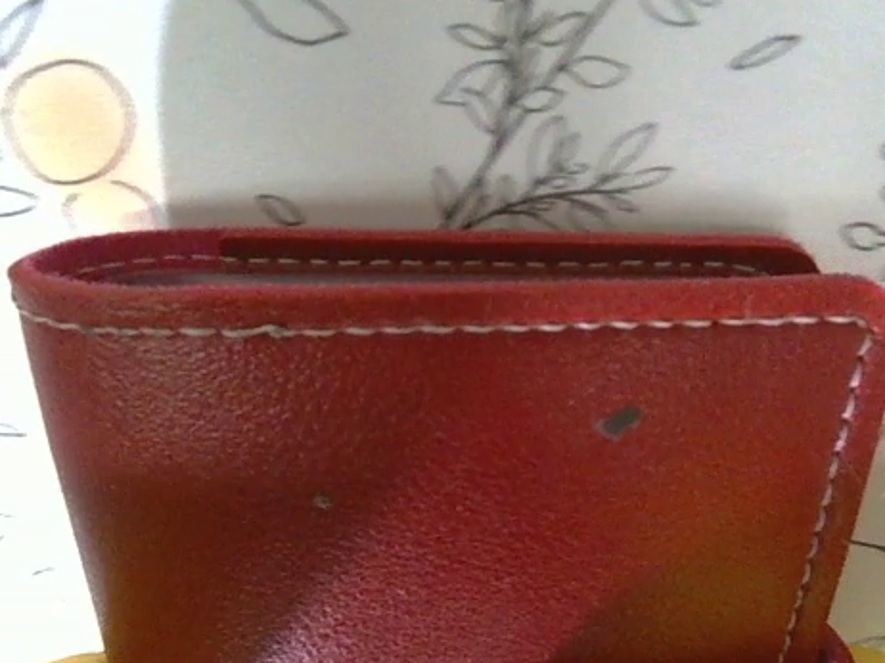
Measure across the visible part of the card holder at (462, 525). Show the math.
Actual size ≈ 6.8 cm
Edges: (79, 545), (845, 545)
Size in the image = 845 - 79 = 766 px
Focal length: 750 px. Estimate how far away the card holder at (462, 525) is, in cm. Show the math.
Depth = focal length × actual size / size in the image = 750 × 6.8 / 766 = 6.7 cm
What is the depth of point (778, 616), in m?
0.069
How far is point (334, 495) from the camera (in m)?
0.061
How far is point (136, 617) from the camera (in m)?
0.066
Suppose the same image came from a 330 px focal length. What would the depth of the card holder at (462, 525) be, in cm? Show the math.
Depth = focal length × actual size / size in the image = 330 × 6.8 / 766 = 2.9 cm
